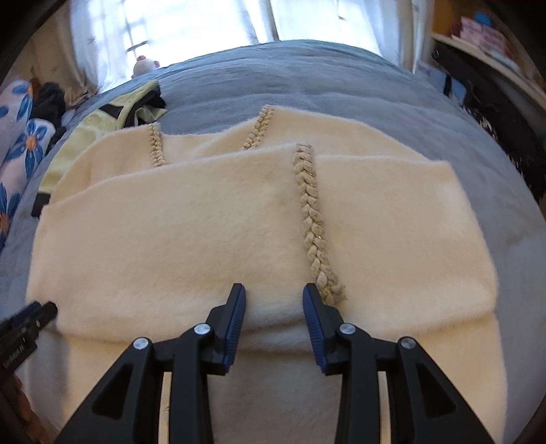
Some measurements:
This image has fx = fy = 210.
Quick one: depth of the spot at 320,153?
It's roughly 0.201 meters from the lens.

How far is the spot at 405,339 from me, looking through this camera?
I'd say 0.066 meters.

Given the spot at 231,200 and the spot at 281,92, return the one farther from the camera.
Looks like the spot at 281,92.

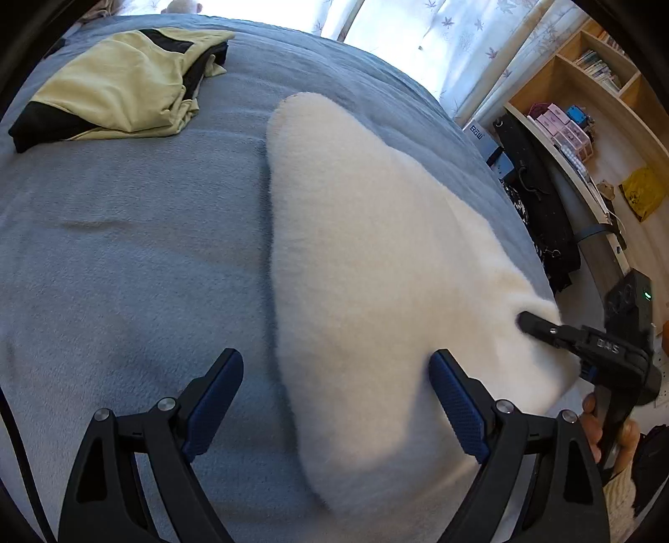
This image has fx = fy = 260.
Quick one: depth of the spot at 533,208?
It's roughly 0.766 meters from the lens.

How far is the spot at 167,113 from me, looking through this camera?
I'd say 0.164 meters.

Given the spot at 357,422 and the spot at 194,257, return the one farther from the camera.
Looks like the spot at 194,257.

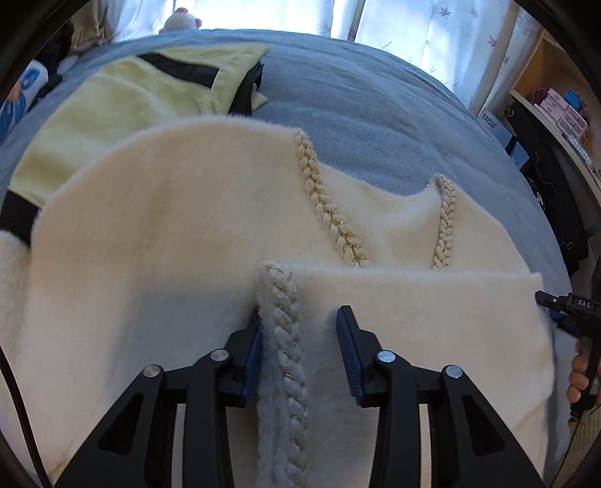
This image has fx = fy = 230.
Quick one: depth of the spot at 363,390?
It's roughly 0.067 meters from the lens.

How far is the spot at 291,401 from me, looking through this camera?
I'd say 0.085 meters.

Given the spot at 401,178 and the spot at 227,353, return the one farther from the camera.
Looks like the spot at 401,178.

